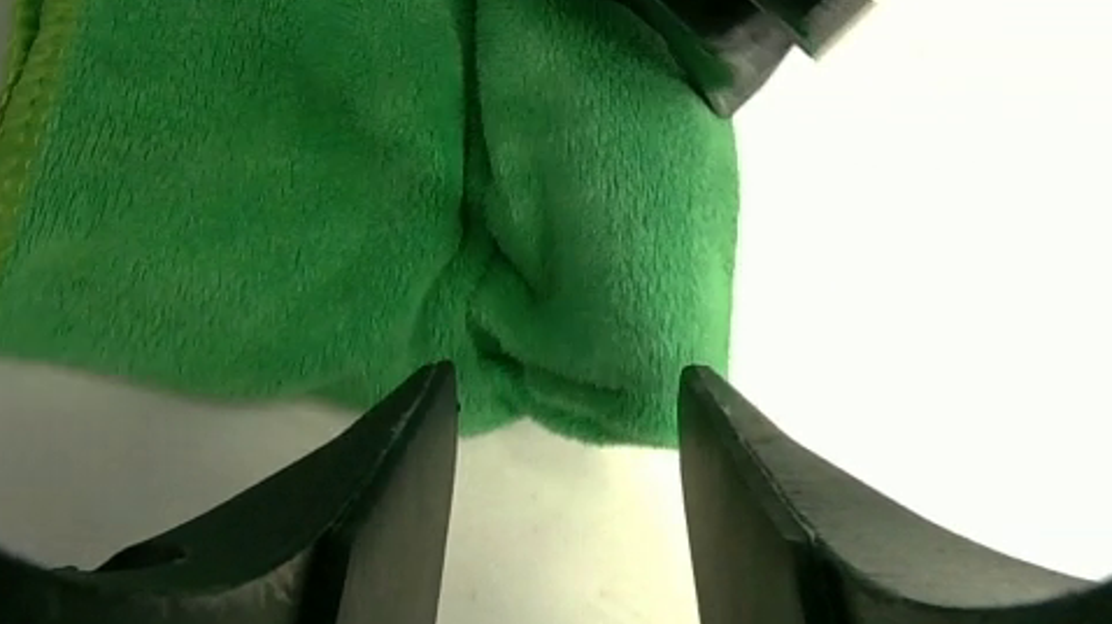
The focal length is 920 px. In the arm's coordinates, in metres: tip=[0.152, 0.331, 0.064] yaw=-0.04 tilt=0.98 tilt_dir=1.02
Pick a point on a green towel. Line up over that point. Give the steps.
Green towel: at (331, 136)
Going straight down, the gripper lands at: (445, 356)
Error right in the picture: about -0.024 m
Error up in the picture: about 0.042 m
Picture right, in the arm's axes = (cos(yaw), sin(yaw)) = (cos(-0.04), sin(-0.04)) = (0.999, -0.040)
Picture up, in the arm's axes = (-sin(yaw), cos(yaw)) = (0.040, 0.999)
Move = error right * picture right + error up * picture up = -0.024 * (0.999, -0.040) + 0.042 * (0.040, 0.999) = (-0.022, 0.043) m
Goal = tip + move = (0.152, 0.331) + (-0.022, 0.043) = (0.130, 0.374) m
Length of the move = sqrt((-0.022)^2 + 0.043^2) = 0.048 m
Already lined up (within 0.02 m)? 0.048 >= 0.02, so no
